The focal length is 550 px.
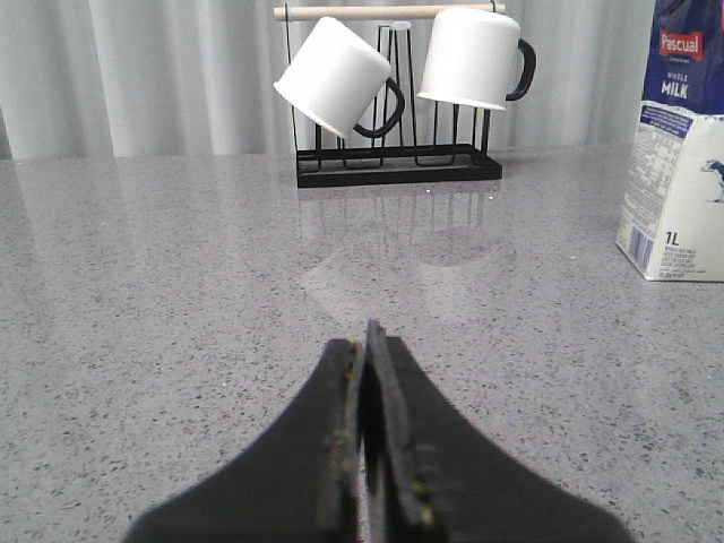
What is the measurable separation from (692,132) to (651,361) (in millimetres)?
143

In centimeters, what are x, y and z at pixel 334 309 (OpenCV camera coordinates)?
(-1.8, 3.8, 33.8)

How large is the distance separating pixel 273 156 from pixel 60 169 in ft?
0.85

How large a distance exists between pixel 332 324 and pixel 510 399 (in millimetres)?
112

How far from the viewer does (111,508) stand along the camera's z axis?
202mm

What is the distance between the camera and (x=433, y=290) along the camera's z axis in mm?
360

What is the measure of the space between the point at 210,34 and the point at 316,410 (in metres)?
0.71

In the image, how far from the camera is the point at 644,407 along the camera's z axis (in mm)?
249

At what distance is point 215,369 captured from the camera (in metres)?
0.28

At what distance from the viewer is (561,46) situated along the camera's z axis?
0.75m

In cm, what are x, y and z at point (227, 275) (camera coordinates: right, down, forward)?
(-9.5, 2.0, 38.9)

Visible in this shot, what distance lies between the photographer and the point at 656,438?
0.23 meters

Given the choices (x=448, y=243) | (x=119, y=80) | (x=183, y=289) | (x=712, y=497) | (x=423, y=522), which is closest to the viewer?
(x=423, y=522)

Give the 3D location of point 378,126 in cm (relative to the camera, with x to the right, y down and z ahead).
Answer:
(1.8, -13.8, 63.8)

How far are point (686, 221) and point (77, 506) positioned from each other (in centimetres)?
35.4

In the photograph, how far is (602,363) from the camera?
0.924 feet

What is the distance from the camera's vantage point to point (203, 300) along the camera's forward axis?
35.5 cm

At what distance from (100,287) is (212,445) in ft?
0.62

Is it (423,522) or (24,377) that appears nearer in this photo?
(423,522)

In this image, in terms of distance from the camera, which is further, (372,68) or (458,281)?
(372,68)

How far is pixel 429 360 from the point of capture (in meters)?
0.29

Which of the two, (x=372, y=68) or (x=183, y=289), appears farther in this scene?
(x=372, y=68)

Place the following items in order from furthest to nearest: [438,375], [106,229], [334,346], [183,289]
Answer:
[106,229], [183,289], [438,375], [334,346]
